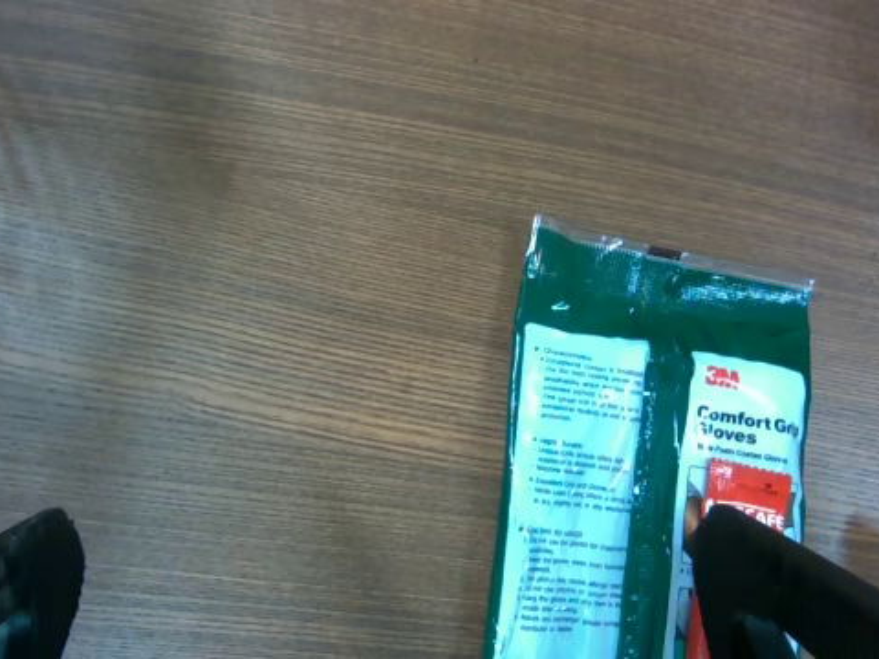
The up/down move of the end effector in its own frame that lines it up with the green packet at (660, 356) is 4.3 cm down.
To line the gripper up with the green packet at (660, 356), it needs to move 10.9 cm right.
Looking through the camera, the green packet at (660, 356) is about 24.1 cm away.
